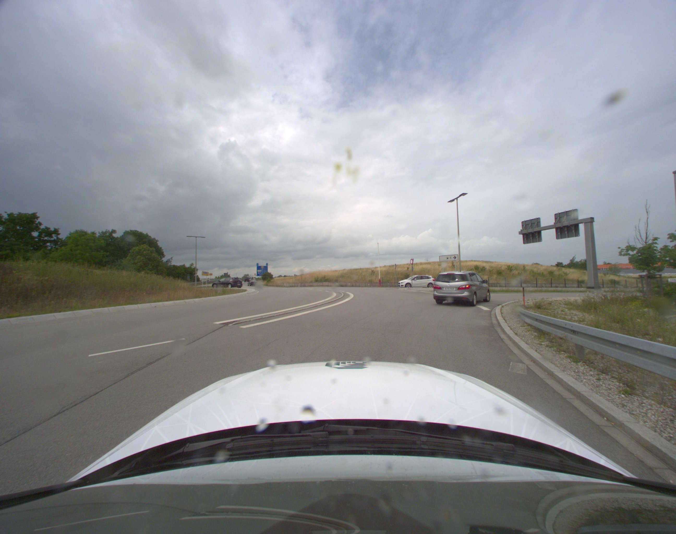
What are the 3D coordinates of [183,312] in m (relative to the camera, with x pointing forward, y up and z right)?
(10.37, -1.90, -6.52)

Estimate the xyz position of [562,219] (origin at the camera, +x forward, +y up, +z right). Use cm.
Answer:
(2880, 517, 2504)

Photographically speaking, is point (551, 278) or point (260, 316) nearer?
point (260, 316)

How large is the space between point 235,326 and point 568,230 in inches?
1405

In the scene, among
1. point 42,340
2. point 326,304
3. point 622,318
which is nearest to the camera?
point 42,340

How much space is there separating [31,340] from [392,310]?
1045 centimetres

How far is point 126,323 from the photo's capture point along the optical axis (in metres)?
8.23

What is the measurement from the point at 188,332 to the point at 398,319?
6090 mm

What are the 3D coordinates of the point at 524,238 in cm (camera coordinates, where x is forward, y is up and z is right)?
(3302, 352, 2367)

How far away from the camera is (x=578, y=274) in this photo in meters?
54.2

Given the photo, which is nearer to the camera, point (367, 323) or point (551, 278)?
point (367, 323)

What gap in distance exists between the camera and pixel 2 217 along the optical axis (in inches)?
1710

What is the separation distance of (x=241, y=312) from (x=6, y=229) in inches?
2439

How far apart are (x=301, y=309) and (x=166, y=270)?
64350 mm

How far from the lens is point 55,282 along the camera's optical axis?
568 inches

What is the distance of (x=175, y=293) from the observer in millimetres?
18871

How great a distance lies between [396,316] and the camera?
871cm

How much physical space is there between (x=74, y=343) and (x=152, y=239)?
236 feet

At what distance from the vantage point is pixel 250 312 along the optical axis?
33.2ft

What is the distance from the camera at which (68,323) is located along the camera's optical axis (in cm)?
839

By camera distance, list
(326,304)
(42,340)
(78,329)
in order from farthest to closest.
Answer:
(326,304) → (78,329) → (42,340)

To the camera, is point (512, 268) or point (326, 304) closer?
point (326, 304)

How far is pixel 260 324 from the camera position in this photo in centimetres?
773
